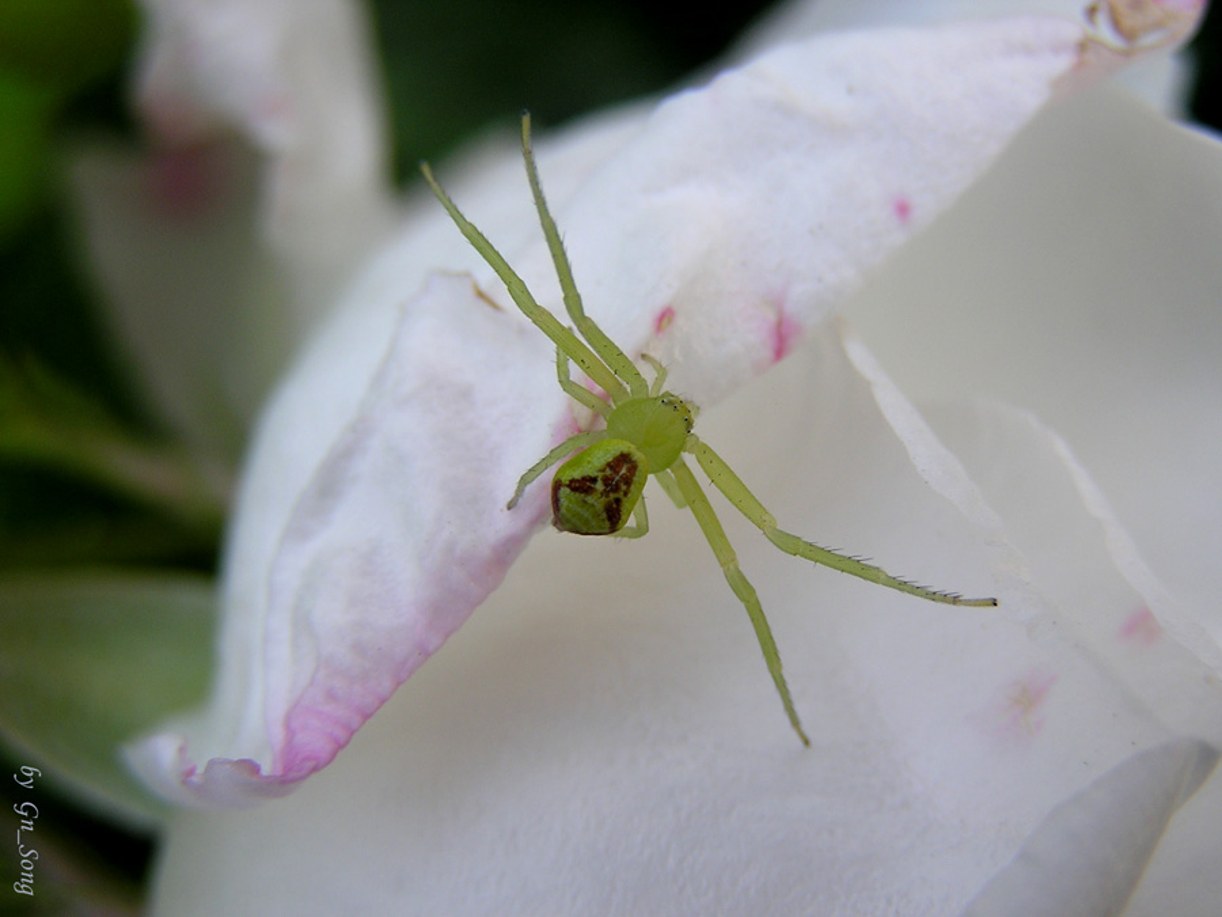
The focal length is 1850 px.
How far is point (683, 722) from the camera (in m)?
0.047
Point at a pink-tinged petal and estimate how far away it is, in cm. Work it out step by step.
Position in the image: (497, 405)
Edges: (144, 751), (1033, 18)
Apparent span = √((1033 − 144)² + (751 − 18)²) = 1152 px
Physical span ≈ 3.0 cm
Depth = focal length × physical span / apparent span = 1850 × 3.0 / 1152 = 4.8 cm
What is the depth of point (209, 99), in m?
0.065
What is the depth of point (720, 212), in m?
0.048
